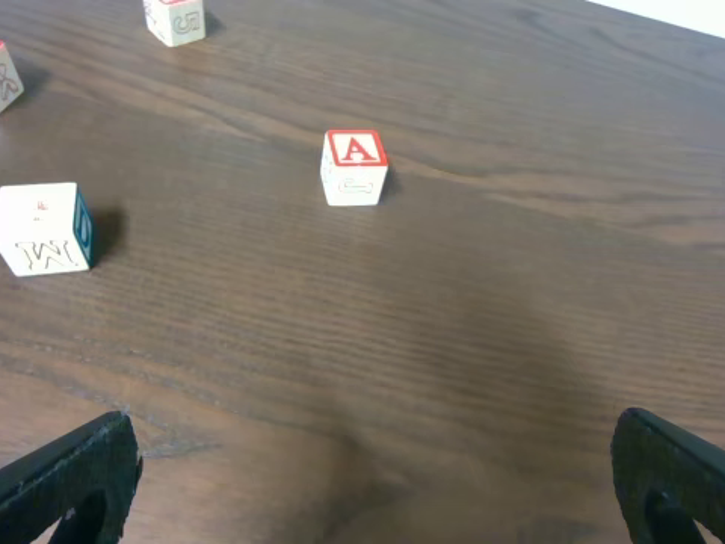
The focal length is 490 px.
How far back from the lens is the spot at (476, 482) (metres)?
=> around 0.202 metres
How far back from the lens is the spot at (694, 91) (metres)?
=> around 0.435 metres
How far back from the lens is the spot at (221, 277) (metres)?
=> around 0.238 metres
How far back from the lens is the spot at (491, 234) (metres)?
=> around 0.286 metres
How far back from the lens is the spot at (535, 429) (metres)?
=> around 0.220 metres
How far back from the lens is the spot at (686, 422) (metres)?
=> around 0.237 metres
